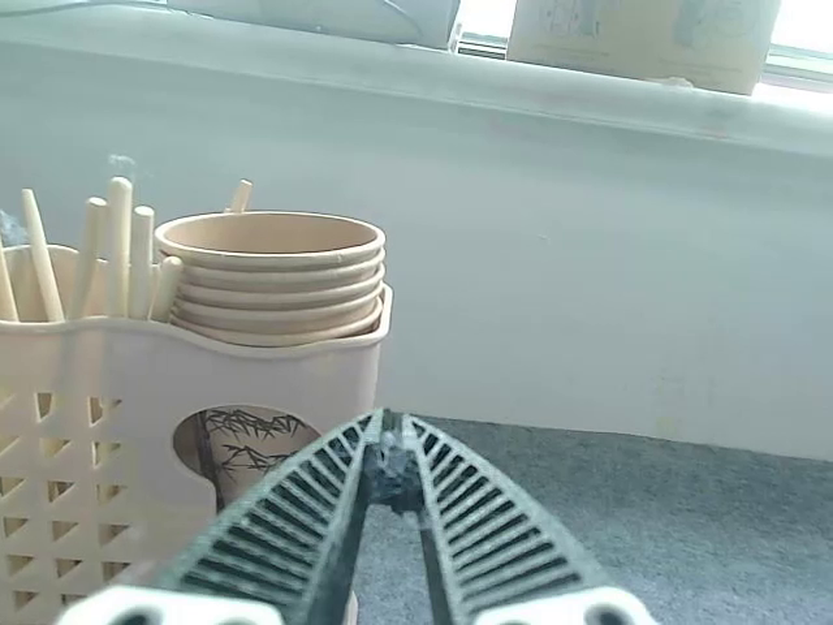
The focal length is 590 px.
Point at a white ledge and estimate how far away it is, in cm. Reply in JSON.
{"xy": [612, 110], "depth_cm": 39.7}
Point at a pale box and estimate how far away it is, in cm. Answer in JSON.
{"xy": [638, 31], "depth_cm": 40.6}
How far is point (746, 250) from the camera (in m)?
0.440
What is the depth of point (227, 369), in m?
0.176
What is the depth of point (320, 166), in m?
0.431
